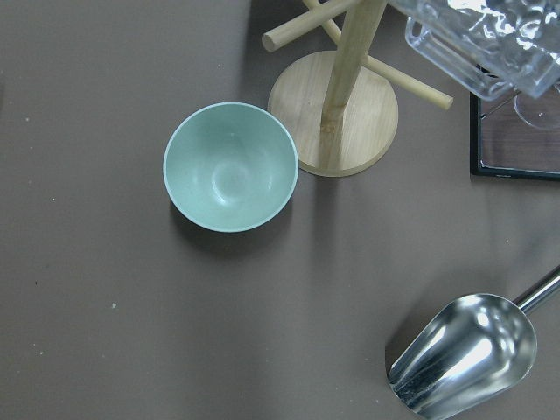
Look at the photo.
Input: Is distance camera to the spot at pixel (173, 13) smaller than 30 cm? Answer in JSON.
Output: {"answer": false}
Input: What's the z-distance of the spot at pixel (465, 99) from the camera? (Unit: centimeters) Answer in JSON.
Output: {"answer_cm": 47.9}
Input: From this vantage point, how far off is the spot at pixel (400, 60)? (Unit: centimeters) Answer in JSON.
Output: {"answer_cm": 48.6}
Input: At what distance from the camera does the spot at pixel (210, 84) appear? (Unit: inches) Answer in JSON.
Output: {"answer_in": 18.8}
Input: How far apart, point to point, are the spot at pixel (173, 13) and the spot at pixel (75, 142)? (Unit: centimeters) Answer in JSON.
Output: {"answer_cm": 19.5}
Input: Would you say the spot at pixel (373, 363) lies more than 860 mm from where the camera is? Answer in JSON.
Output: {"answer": false}
